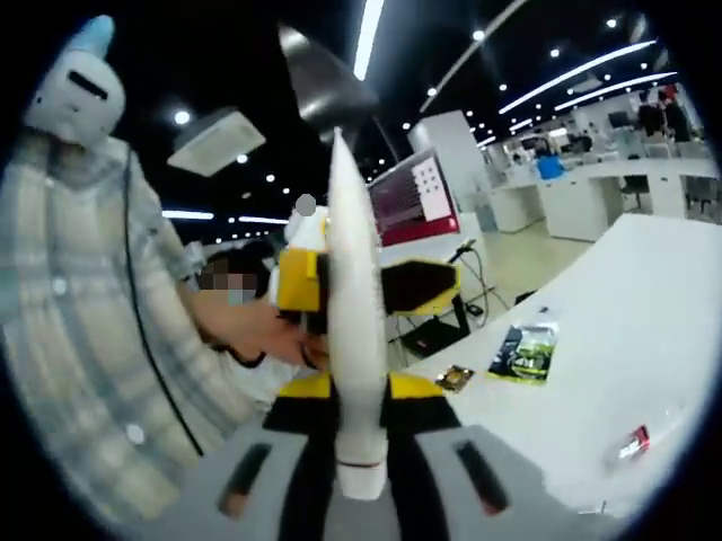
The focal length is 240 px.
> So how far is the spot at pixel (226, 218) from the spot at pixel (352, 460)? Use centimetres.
592.3 centimetres
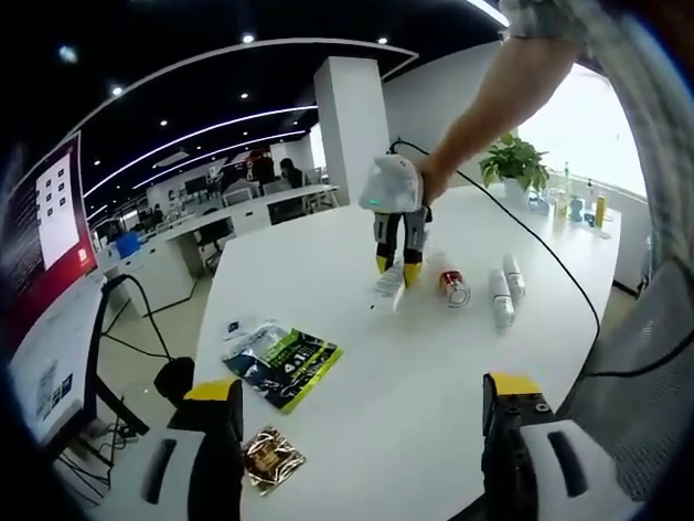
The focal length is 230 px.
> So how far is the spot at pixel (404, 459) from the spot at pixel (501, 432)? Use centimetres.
15.1 centimetres
